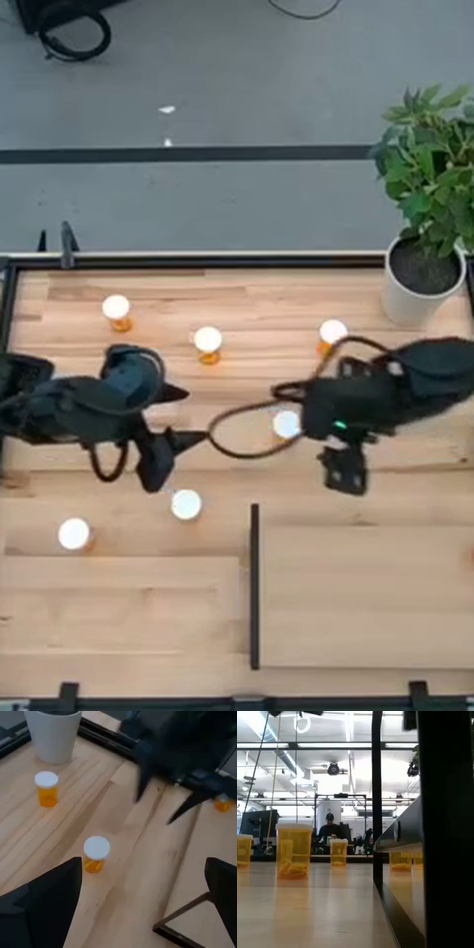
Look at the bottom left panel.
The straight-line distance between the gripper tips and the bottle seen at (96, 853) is ten inches.
